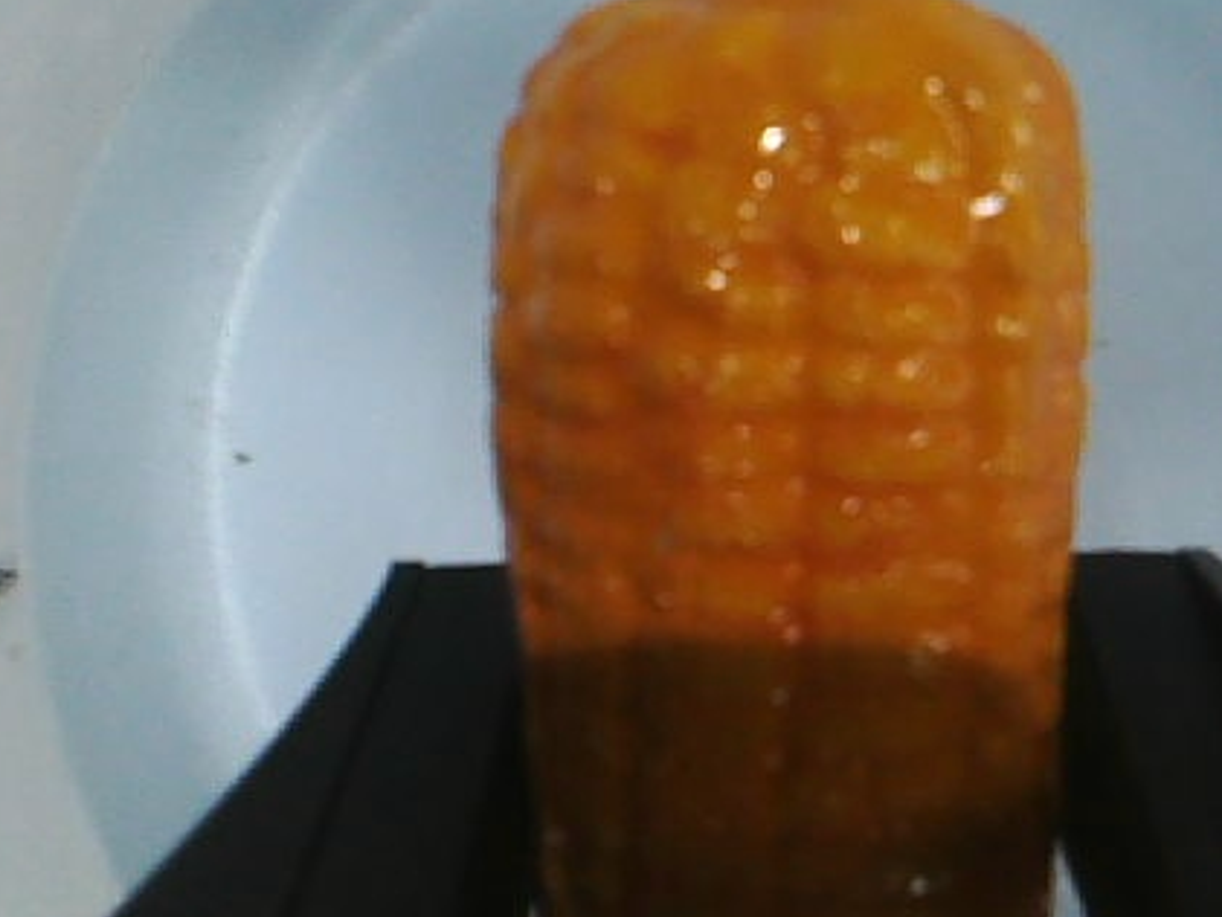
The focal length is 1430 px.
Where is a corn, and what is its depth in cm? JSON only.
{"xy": [793, 213], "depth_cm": 8.6}
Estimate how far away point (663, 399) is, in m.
0.087
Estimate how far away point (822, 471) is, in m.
0.087
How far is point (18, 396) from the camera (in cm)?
19.2
